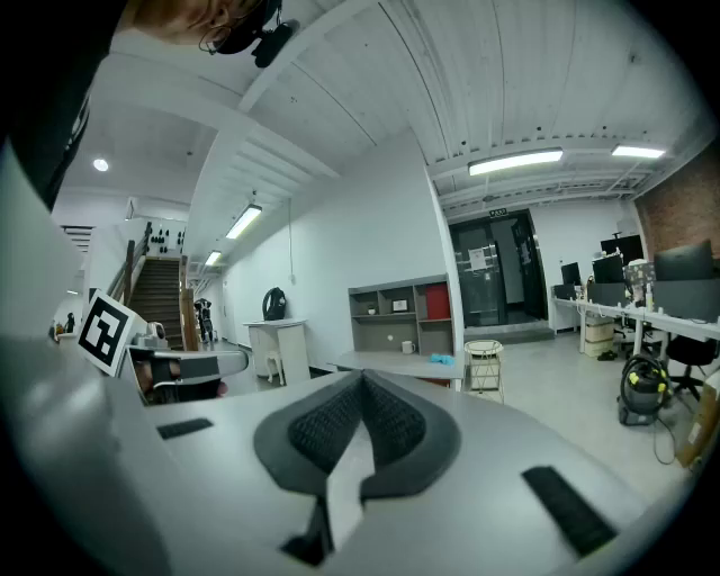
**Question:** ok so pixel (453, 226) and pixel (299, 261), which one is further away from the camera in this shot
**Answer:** pixel (453, 226)

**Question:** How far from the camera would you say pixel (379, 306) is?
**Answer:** approx. 1.4 metres

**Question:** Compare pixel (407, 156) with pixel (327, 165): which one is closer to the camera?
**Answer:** pixel (407, 156)

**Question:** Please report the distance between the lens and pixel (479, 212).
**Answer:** approx. 2.9 metres

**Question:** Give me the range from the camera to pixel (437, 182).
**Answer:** approx. 2.4 metres

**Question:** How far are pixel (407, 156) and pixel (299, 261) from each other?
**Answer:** approx. 1.8 metres

